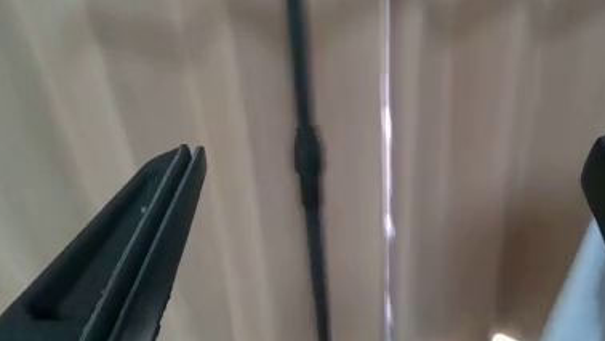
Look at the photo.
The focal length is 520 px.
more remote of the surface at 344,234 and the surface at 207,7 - The surface at 344,234
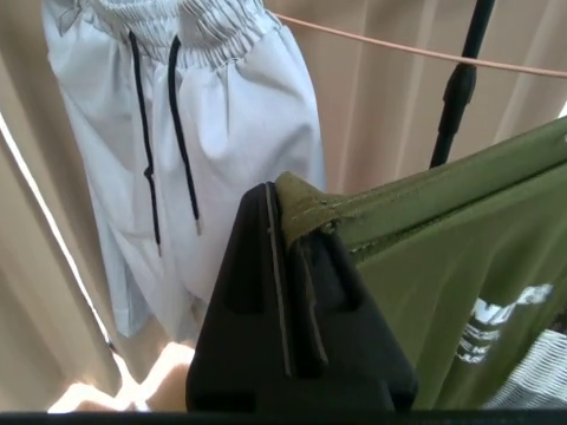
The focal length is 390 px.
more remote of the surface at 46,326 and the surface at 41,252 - The surface at 46,326
